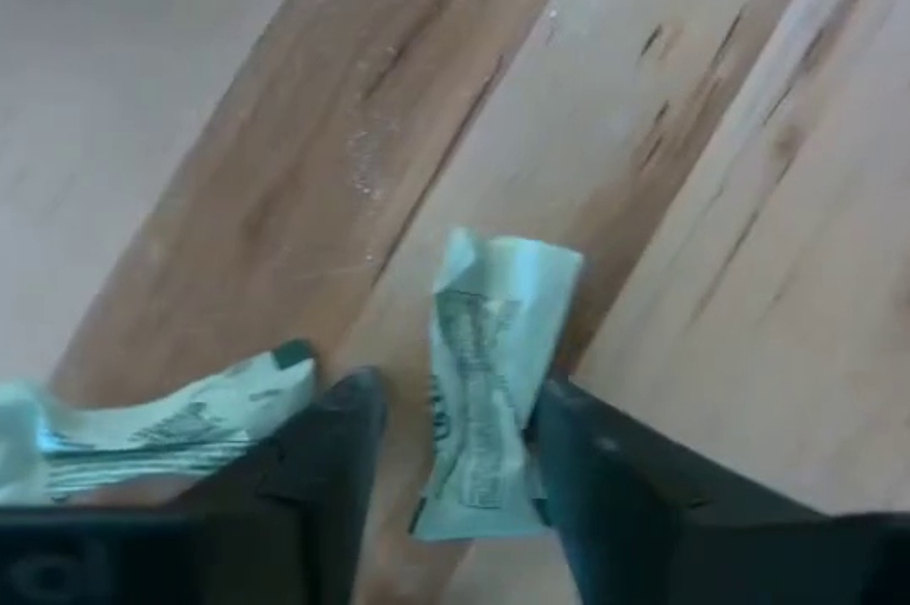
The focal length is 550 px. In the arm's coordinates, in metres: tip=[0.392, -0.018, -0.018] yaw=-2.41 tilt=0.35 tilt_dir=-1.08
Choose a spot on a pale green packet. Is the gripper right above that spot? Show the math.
Pale green packet: pixel (504, 281)
Spot straight below the gripper: (460, 402)
Error right in the image ≈ 0.002 m
Error up in the image ≈ 0.023 m
Image right, in the arm's axes = (cos(yaw), sin(yaw)) = (cos(-2.41), sin(-2.41)) = (-0.744, -0.668)
Image up, in the arm's axes = (-sin(yaw), cos(yaw)) = (0.668, -0.744)
Move = error right * image right + error up * image up = 0.002 * (-0.744, -0.668) + 0.023 * (0.668, -0.744) = (0.014, -0.018) m
Goal = tip + move = (0.392, -0.018) + (0.014, -0.018) = (0.406, -0.036) m
Length of the move = sqrt(0.014^2 + (-0.018)^2) = 0.023 m
Lined up (within 0.02 m)? 0.023 >= 0.02, so no
